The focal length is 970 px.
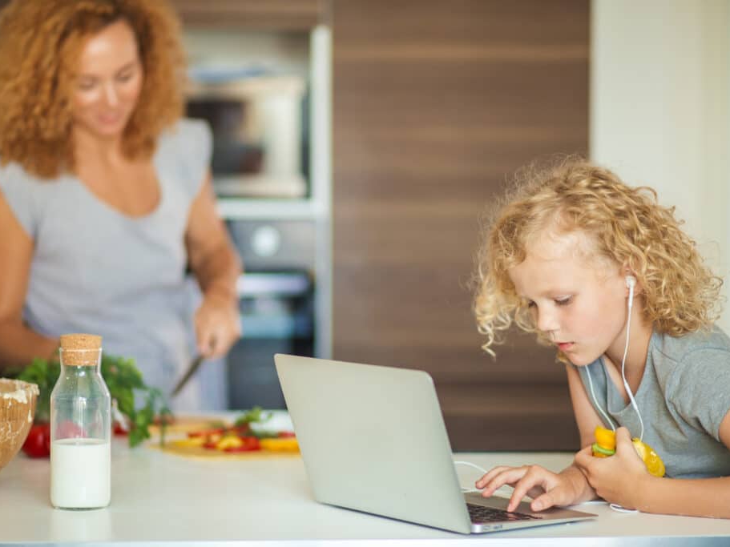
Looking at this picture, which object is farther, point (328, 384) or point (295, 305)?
point (295, 305)

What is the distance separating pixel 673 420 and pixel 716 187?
6.48 feet

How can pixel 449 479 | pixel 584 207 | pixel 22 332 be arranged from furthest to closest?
pixel 22 332 → pixel 584 207 → pixel 449 479

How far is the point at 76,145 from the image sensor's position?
2755 mm

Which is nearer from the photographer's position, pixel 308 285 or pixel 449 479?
pixel 449 479

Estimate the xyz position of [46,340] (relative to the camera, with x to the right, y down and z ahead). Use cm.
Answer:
(-86, 18, 260)

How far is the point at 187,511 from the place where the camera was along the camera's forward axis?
114cm

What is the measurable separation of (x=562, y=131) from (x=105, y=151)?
1377mm

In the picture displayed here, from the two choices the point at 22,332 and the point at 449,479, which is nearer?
the point at 449,479

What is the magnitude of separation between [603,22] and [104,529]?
2474 millimetres

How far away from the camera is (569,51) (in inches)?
118

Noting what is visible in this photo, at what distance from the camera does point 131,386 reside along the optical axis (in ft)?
5.58

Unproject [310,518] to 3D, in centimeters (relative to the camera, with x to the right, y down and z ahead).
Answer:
(-6, 28, 111)

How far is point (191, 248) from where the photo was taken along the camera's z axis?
291 cm

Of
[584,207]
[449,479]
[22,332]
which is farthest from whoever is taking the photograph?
[22,332]

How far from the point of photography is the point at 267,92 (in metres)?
2.91

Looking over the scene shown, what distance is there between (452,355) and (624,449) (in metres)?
1.83

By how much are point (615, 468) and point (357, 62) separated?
201 centimetres

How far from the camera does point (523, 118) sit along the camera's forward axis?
2.99 meters

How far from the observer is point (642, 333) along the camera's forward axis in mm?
1327

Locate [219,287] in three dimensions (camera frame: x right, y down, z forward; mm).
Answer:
(-437, 43, 2906)

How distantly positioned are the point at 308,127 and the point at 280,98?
4.9 inches

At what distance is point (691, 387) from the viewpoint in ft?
3.96
